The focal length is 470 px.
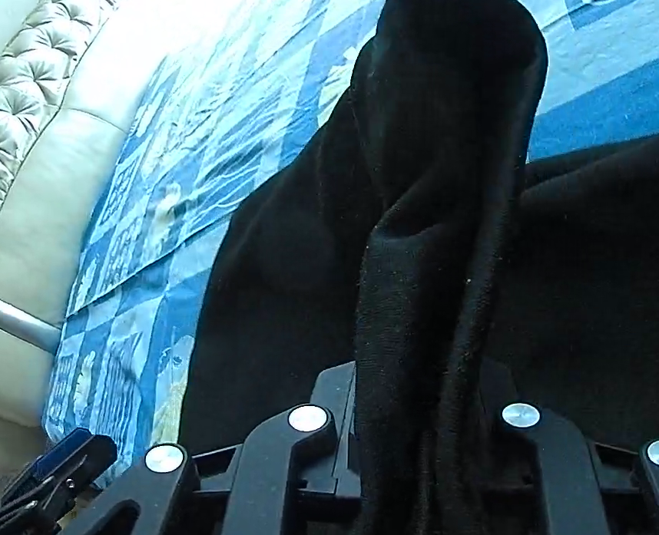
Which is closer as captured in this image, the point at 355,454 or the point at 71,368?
the point at 355,454

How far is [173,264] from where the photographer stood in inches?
20.62

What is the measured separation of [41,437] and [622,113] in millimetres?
1233

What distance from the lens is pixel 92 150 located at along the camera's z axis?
1.19 metres

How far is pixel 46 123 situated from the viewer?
1146mm

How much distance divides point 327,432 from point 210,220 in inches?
16.50

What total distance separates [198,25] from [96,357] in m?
0.99

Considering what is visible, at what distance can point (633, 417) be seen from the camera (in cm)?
10.9

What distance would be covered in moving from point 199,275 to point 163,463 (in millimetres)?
386

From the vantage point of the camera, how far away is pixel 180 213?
585 mm

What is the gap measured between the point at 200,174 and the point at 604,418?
1.805ft

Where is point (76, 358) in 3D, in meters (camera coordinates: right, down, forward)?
(-0.505, 0.189, 0.827)

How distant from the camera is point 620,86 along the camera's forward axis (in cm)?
16.8

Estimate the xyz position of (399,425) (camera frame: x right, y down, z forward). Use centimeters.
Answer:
(1.3, 3.1, 8.8)

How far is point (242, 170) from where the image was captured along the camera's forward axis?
1.511 feet

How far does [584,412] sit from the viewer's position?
0.12 metres

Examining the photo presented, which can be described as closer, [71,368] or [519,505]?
[519,505]

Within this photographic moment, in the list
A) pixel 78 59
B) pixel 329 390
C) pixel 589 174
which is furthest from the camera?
pixel 78 59

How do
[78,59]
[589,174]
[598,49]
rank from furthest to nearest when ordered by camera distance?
[78,59] → [598,49] → [589,174]

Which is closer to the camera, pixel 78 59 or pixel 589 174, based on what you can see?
pixel 589 174

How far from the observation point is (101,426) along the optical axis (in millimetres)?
568

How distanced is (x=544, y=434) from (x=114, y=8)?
1.74 m

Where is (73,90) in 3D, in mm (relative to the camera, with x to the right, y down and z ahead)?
(-800, -494, 1204)
